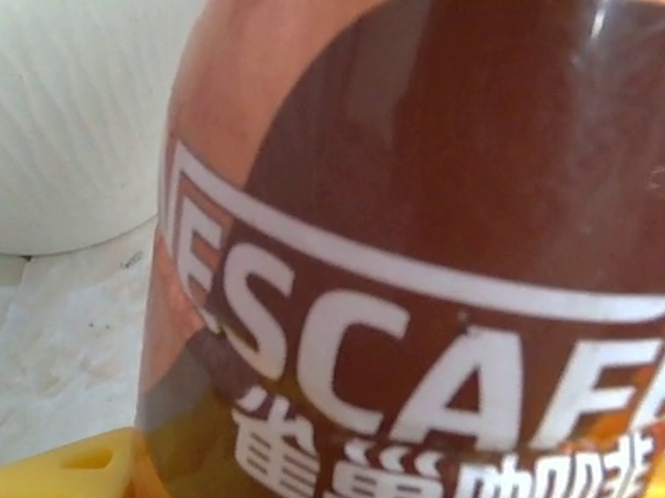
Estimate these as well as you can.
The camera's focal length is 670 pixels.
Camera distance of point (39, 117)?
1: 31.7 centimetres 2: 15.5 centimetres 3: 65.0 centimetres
1: 31.7 centimetres
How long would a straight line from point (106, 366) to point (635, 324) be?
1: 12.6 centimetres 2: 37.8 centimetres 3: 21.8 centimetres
2: 37.8 centimetres
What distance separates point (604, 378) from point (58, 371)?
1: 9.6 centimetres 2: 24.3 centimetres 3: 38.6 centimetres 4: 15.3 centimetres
3: 38.6 centimetres
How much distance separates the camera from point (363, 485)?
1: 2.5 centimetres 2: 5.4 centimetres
2: 5.4 centimetres
